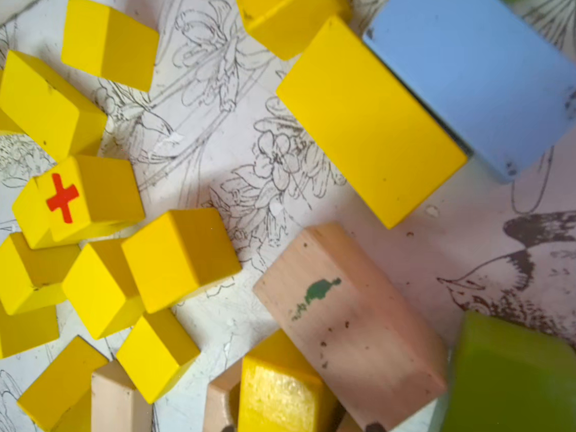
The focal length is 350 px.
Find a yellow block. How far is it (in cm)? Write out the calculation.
Position in the image: (386, 144)
Edges: (305, 52), (429, 195)
Apparent span = √((429 - 305)² + (195 - 52)²) = 189 px
Physical span ≈ 5.9 cm
Depth = focal length · physical span / apparent span = 350 · 5.9 / 189 = 10.9 cm
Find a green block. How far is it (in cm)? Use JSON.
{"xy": [522, 393], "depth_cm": 8.6}
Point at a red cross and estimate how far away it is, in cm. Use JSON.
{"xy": [61, 199], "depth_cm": 15.1}
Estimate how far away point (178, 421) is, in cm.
18.0
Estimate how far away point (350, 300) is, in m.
0.103
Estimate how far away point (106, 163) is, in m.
0.158
